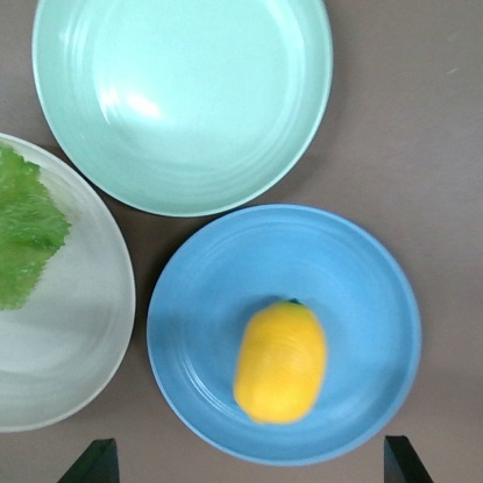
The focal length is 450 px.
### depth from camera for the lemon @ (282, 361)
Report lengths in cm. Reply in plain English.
The lemon @ (282, 361) has a depth from the camera of 29.5 centimeters.

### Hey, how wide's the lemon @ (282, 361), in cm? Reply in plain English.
From the image, the width of the lemon @ (282, 361) is estimated at 5.8 centimeters.

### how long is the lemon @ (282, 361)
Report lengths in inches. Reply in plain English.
Along its longest axis, the lemon @ (282, 361) measures 3.3 inches.

